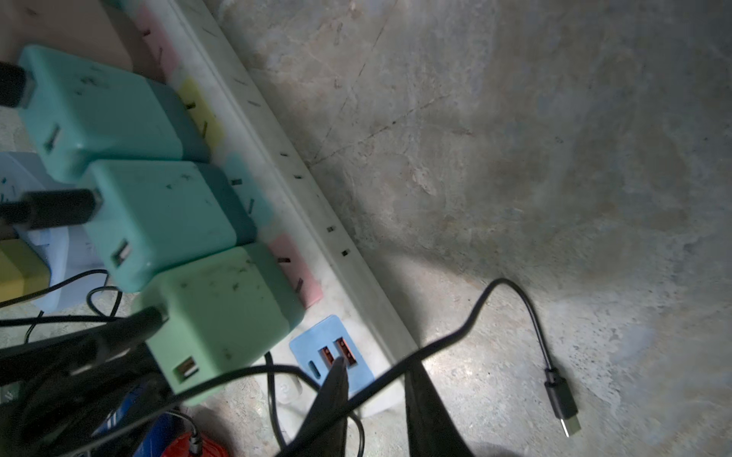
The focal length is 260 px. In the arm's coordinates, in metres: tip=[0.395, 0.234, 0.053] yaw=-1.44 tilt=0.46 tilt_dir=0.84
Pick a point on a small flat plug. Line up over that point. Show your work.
Small flat plug: pixel (561, 408)
Where the gripper would land: (390, 336)
Offset right in the picture ≈ 0.077 m
Offset up in the picture ≈ -0.031 m
Picture right, in the arm's axes = (cos(yaw), sin(yaw)) = (cos(-1.44), sin(-1.44)) = (0.130, -0.991)
Picture up, in the arm's axes = (-sin(yaw), cos(yaw)) = (0.991, 0.130)
Move = offset right * picture right + offset up * picture up = 0.077 * (0.130, -0.991) + (-0.031) * (0.991, 0.130) = (-0.021, -0.080) m
New position = tip + move = (0.395, 0.234) + (-0.021, -0.080) = (0.374, 0.154) m
Length of the move = sqrt((-0.021)^2 + (-0.080)^2) = 0.083 m
Already lined up (within 0.02 m)? 0.083 >= 0.02, so no
